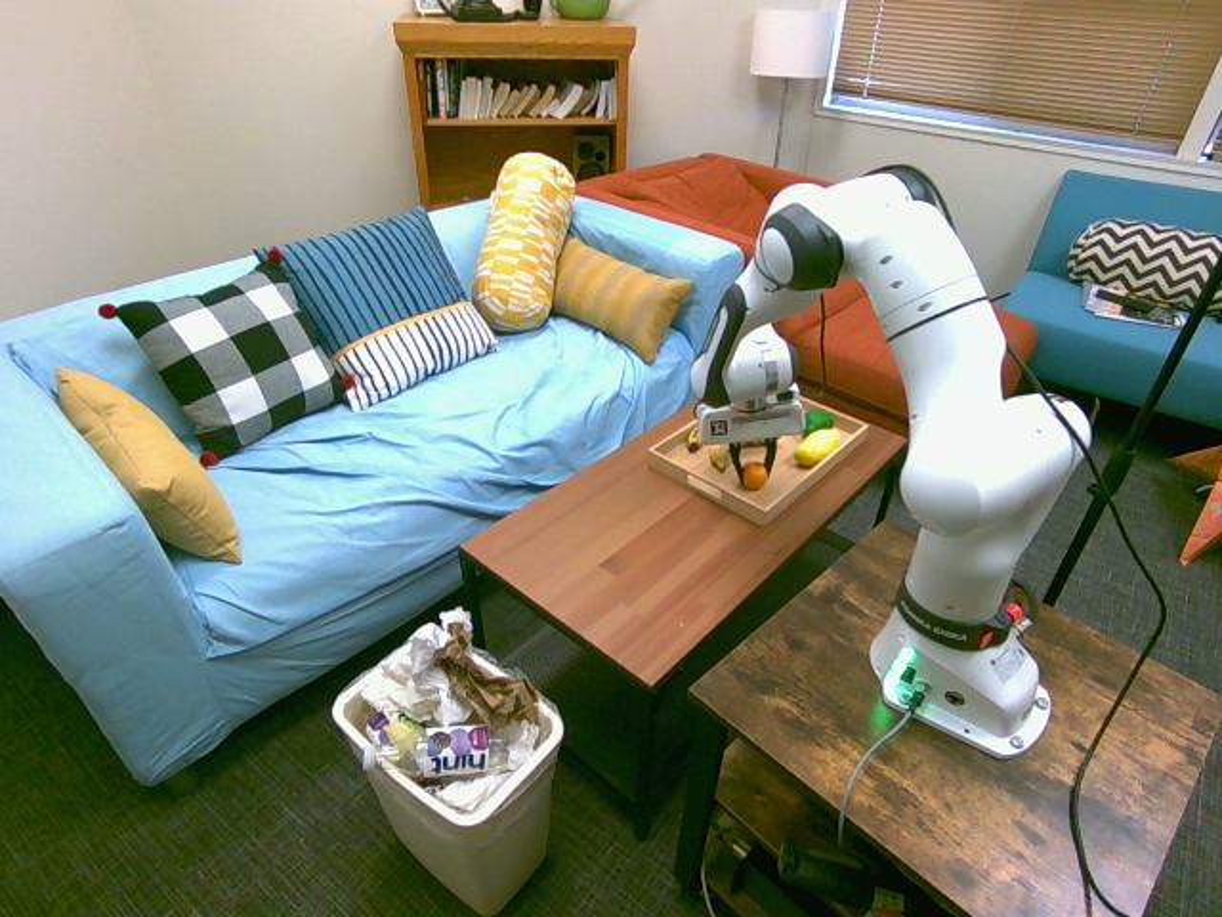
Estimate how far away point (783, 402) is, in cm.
137.8
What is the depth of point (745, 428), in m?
1.42
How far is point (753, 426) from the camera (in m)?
1.42
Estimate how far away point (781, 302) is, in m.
1.08
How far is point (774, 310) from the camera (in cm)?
109.0
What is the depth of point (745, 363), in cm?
123.3
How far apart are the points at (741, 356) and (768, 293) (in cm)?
12.4
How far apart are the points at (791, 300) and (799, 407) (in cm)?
35.6
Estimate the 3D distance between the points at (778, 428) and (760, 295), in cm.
39.0
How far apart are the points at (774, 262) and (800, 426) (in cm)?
43.8
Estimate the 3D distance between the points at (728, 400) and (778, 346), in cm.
12.4
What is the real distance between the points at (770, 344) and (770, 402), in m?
0.15
